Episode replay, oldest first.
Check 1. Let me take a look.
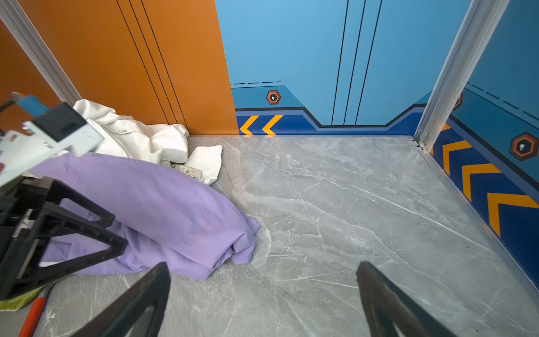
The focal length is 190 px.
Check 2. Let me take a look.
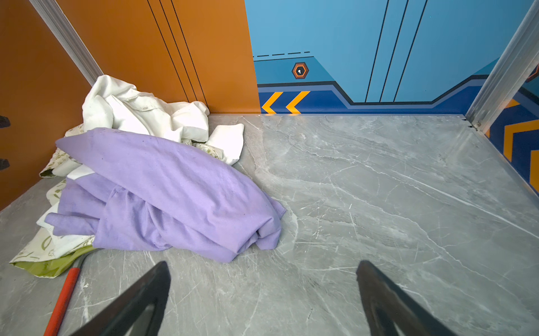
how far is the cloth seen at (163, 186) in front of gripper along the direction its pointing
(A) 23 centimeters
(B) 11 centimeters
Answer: (A) 23 centimeters
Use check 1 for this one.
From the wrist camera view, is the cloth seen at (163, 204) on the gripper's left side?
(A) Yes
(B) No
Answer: (A) Yes
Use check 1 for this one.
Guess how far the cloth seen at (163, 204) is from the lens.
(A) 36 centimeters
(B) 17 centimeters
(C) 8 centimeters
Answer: (A) 36 centimeters
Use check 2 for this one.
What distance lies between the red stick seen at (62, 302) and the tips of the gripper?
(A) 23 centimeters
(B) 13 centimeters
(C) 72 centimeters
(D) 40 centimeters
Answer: (D) 40 centimeters
